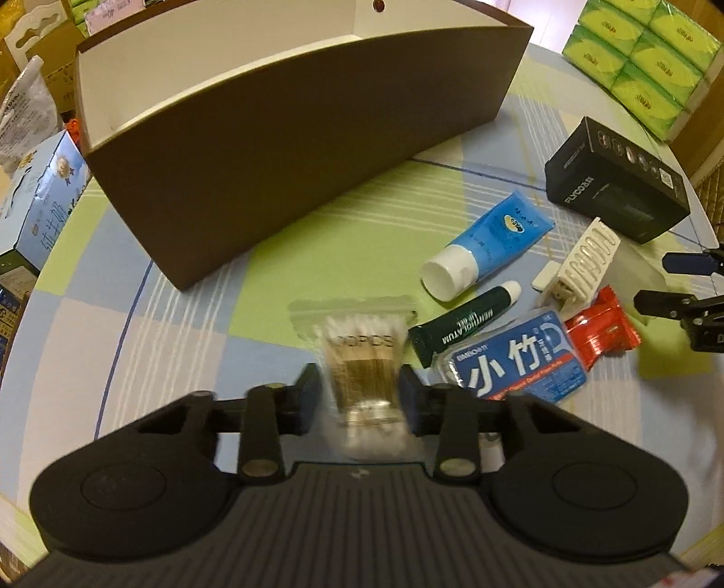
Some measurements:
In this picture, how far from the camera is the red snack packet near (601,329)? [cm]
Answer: 17.5
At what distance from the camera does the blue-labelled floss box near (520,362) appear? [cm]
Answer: 15.8
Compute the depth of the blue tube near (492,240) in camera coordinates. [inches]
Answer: 8.1
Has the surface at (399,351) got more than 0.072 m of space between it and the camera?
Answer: yes
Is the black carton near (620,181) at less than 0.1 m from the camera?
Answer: no
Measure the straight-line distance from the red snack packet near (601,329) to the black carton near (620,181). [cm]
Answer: 12.9
